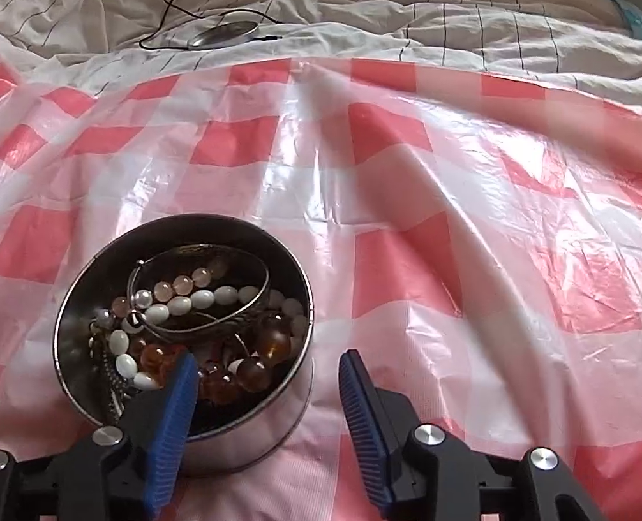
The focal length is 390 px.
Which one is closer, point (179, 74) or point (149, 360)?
point (149, 360)

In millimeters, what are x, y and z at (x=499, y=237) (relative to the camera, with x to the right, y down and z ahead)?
(90, -12, 182)

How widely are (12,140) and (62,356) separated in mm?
285

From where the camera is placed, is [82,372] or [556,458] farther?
[82,372]

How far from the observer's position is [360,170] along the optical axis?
23.6 centimetres

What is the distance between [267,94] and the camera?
0.30 metres

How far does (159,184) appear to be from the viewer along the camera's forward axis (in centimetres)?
23.1

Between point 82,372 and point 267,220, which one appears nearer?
point 82,372

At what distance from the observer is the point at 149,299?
143mm

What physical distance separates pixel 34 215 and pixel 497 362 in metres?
0.28

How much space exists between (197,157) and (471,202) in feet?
0.59

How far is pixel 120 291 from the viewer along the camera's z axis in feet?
0.49

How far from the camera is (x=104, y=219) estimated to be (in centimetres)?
20.5

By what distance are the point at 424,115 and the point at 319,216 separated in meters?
0.13

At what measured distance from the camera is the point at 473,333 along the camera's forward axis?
0.515ft

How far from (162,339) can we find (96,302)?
1.40 inches

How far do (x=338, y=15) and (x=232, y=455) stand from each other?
59.4cm

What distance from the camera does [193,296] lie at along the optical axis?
5.79 inches

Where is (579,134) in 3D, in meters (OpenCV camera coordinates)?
(0.215, -0.101, 0.259)

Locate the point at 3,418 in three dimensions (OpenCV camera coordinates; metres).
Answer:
(-0.149, 0.077, 0.130)

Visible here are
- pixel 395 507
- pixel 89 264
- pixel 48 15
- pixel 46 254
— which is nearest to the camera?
pixel 395 507

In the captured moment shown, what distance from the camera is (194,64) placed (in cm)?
39.9

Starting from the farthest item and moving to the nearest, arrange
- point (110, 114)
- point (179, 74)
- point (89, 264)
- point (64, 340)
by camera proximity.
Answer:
point (179, 74) > point (110, 114) > point (89, 264) > point (64, 340)
